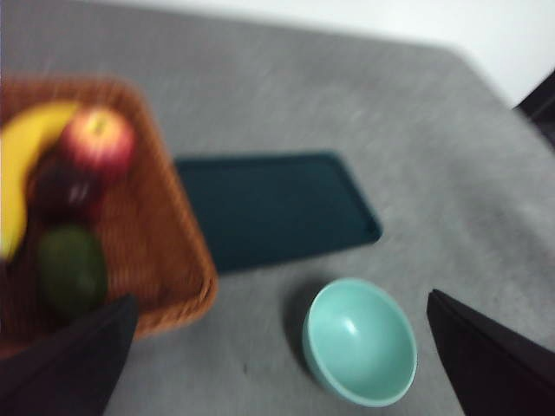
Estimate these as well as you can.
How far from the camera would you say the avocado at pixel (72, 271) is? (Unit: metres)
Approximately 0.308 m.
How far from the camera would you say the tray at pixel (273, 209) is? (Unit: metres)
Approximately 0.497 m.
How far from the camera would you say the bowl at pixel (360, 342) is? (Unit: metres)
Approximately 0.423 m.
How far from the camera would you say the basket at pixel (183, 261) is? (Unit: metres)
Approximately 0.367 m.
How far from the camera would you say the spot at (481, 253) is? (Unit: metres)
Approximately 0.613 m.
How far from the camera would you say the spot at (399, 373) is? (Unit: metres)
Approximately 0.388 m.
